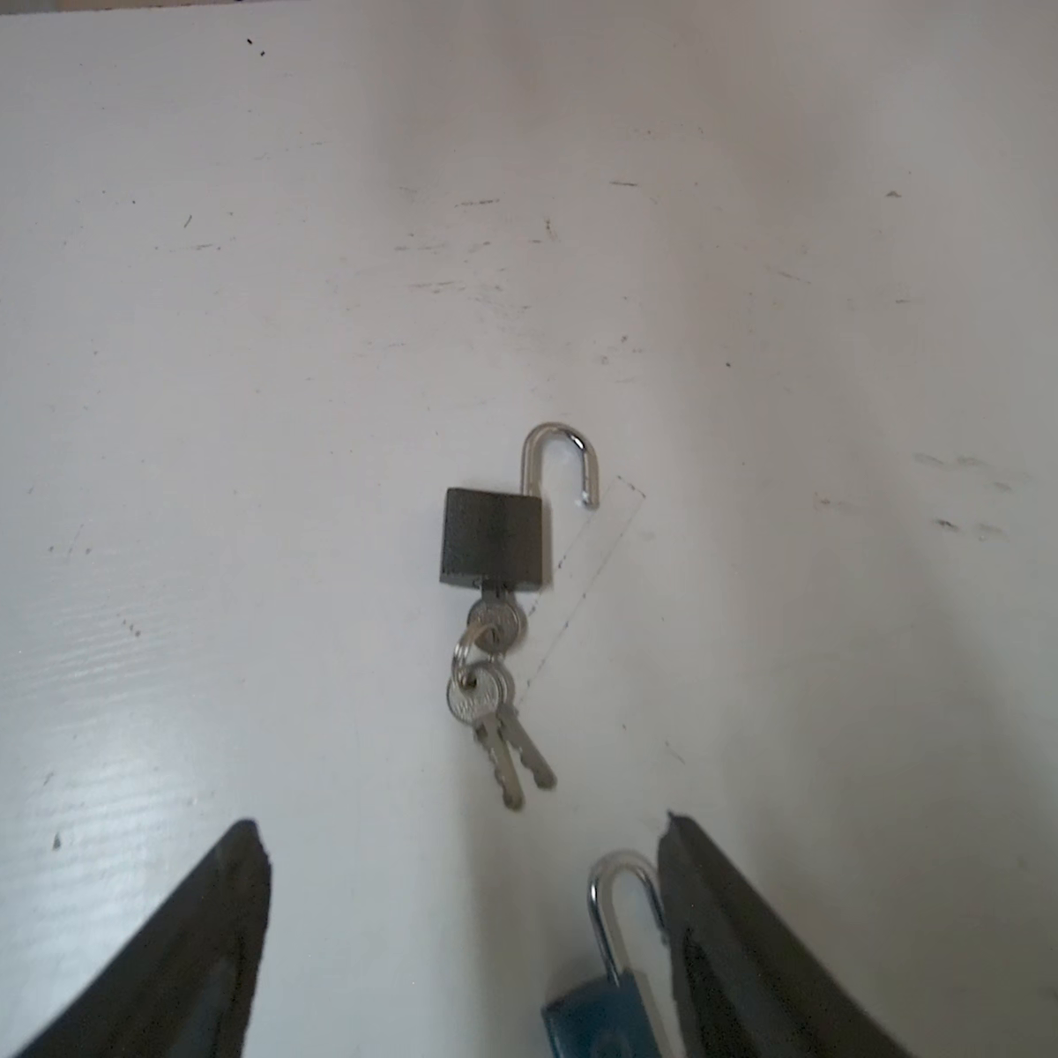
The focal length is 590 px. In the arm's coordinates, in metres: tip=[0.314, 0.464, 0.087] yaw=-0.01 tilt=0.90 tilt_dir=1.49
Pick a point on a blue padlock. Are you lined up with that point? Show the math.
Blue padlock: pixel (593, 1025)
Where the gripper would land if lowered vertically: (436, 834)
Error right in the image ≈ 0.036 m
Error up in the image ≈ -0.039 m
Image right, in the arm's axes = (cos(yaw), sin(yaw)) = (cos(-0.01), sin(-0.01)) = (1.000, -0.010)
Image up, in the arm's axes = (-sin(yaw), cos(yaw)) = (0.010, 1.000)
Move = error right × image right + error up × image up = 0.036 × (1.000, -0.010) + (-0.039) × (0.010, 1.000) = (0.036, -0.039) m
Target = tip + move = (0.314, 0.464) + (0.036, -0.039) = (0.350, 0.425) m
Distance to move = √(0.036² + (-0.039)²) = 0.053 m
Lined up (within 0.02 m)? 0.053 ≥ 0.02, so no
